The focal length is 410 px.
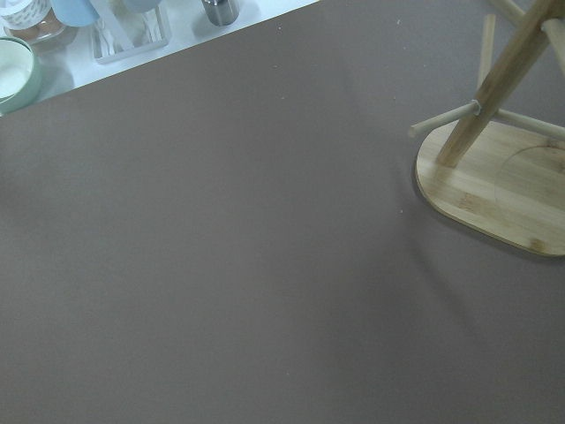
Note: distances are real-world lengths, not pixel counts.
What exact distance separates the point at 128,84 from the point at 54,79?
0.24 metres

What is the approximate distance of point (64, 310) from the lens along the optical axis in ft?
1.60

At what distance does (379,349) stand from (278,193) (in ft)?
0.69

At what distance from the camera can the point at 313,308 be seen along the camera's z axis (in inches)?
18.01

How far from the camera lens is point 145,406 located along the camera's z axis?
0.45 metres

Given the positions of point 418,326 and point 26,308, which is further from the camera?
point 26,308

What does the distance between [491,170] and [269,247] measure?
0.27 m

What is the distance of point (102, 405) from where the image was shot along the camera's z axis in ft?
1.48

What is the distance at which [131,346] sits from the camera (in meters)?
0.47

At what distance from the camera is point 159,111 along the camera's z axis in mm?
552

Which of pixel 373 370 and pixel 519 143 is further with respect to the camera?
pixel 519 143

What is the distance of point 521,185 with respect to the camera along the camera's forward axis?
467 mm

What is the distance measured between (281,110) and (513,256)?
1.063ft

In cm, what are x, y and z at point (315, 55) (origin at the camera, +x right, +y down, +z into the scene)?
(4.4, -21.4, 55.1)

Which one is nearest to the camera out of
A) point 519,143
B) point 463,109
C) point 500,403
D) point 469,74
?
point 463,109

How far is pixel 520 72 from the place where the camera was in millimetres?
305

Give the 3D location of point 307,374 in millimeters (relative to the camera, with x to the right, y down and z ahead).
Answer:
(26, 171, 439)

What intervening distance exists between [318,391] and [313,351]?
0.04m

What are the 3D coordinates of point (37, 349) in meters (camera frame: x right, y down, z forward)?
(-0.286, 0.157, 0.477)

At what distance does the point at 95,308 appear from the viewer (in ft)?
1.58

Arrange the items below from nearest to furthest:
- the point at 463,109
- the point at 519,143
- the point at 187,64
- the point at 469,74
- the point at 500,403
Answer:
the point at 463,109, the point at 500,403, the point at 519,143, the point at 469,74, the point at 187,64

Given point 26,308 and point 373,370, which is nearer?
point 373,370

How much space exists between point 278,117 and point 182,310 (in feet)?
0.88
